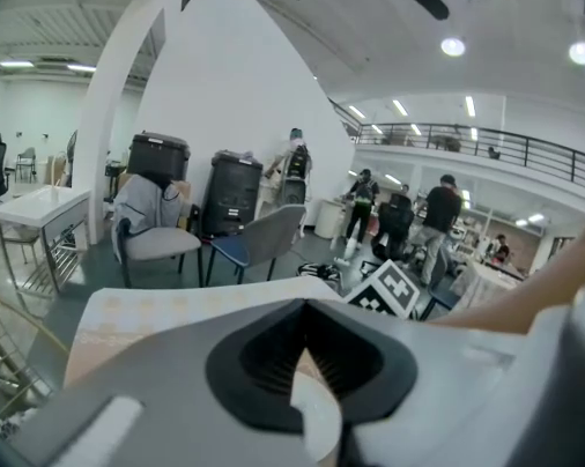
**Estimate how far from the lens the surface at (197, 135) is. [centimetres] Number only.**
189.1

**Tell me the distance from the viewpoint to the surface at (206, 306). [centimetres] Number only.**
35.4

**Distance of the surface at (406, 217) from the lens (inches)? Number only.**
70.9

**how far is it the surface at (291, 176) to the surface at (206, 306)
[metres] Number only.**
2.249

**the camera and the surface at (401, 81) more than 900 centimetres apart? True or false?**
False

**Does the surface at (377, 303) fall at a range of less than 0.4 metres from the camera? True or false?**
True

